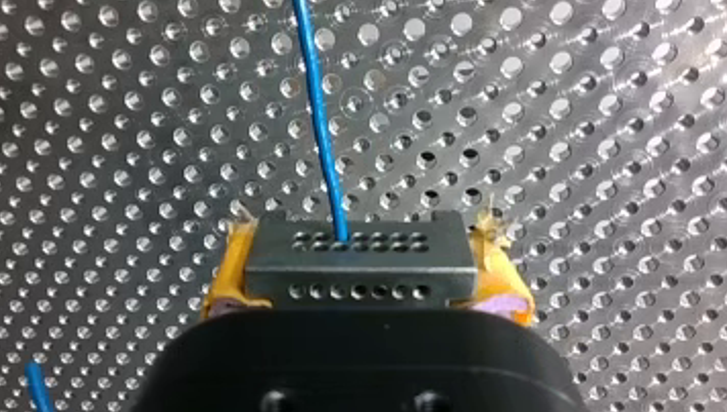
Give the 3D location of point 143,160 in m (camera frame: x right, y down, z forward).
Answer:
(-0.113, -0.024, 0.318)

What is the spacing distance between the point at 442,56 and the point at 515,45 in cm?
3.1

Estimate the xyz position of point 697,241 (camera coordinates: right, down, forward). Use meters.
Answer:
(0.153, 0.016, 0.282)

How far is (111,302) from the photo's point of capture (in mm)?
362

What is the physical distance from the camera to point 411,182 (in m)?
0.298

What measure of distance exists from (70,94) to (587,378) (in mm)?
304

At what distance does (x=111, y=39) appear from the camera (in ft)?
0.967

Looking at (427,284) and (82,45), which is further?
(82,45)

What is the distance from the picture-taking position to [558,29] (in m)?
0.256

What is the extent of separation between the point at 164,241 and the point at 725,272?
0.925ft

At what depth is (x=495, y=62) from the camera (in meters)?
0.266

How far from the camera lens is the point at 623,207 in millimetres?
282

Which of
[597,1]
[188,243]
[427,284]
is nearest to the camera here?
[427,284]

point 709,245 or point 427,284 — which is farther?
point 709,245

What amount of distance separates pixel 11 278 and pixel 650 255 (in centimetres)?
36.0

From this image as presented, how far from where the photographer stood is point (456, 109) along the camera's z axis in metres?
0.277

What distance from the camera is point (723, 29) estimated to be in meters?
0.246
